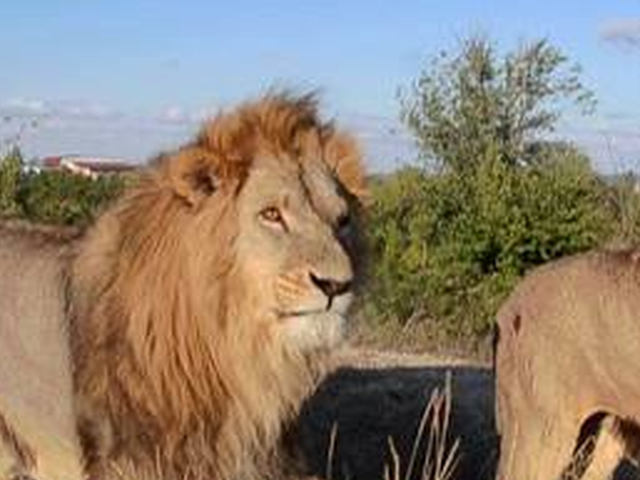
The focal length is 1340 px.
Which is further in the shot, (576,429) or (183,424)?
(576,429)

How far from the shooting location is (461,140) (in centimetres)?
2109

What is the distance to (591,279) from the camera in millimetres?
4401

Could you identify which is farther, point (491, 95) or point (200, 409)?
point (491, 95)

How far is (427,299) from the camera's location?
11.7 m

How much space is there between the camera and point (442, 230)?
12.7 m

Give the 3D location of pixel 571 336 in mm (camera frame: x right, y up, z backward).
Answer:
(836, -323, -4382)

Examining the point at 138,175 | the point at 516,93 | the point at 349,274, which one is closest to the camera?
the point at 349,274

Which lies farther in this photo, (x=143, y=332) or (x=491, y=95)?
(x=491, y=95)

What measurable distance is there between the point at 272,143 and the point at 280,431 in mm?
855

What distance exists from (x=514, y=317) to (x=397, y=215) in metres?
9.81

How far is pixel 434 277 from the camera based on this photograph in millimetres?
11697

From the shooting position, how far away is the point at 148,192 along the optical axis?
12.8 ft

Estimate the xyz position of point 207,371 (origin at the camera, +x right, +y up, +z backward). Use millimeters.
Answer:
(-302, -359, -3666)

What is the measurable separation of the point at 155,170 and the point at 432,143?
17.9 m

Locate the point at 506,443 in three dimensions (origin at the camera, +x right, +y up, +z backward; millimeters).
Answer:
(654, -718, -4634)

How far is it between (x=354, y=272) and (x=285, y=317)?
0.86ft

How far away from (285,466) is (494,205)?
7.85 metres

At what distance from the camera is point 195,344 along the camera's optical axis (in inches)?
143

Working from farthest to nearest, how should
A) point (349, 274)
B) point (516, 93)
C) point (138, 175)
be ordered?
1. point (516, 93)
2. point (138, 175)
3. point (349, 274)

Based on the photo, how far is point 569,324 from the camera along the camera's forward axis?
14.4 ft

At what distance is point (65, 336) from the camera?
4036 millimetres

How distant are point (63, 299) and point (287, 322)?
877 mm
